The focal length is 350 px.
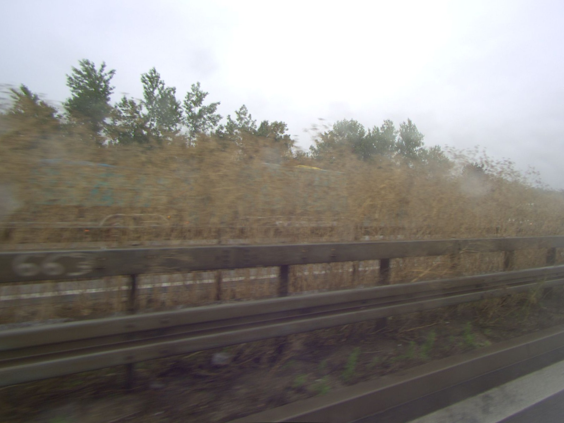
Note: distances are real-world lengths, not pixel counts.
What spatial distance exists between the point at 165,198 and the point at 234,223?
631 millimetres

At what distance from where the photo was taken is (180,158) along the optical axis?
3357 mm

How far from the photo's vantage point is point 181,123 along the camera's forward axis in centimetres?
335

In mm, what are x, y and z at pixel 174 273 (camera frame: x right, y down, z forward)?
(-800, 440, 2604)

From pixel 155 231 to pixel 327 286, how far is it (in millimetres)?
1990

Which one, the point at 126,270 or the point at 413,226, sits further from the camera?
the point at 413,226

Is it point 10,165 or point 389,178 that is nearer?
point 10,165

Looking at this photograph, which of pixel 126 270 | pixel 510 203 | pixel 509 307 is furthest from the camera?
pixel 510 203

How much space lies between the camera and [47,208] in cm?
264

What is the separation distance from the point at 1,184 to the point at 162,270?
1.44 meters

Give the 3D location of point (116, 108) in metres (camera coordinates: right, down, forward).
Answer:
(-1.63, -0.99, 3.49)

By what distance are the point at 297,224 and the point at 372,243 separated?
82cm

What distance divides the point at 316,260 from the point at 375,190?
3.35 ft

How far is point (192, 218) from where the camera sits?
3.23 metres

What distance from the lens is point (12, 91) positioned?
9.60 feet

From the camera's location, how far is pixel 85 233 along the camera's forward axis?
9.56ft

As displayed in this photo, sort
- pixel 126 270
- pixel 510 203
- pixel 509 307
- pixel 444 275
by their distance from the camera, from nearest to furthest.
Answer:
pixel 126 270
pixel 444 275
pixel 509 307
pixel 510 203

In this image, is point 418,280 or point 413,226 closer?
point 418,280

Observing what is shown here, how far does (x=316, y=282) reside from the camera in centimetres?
388

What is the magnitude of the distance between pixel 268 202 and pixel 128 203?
1.41 meters

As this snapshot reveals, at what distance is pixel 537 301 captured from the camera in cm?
546

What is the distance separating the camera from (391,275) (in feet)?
12.6

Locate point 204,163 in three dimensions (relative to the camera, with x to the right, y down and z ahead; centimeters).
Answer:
(-79, -47, 359)
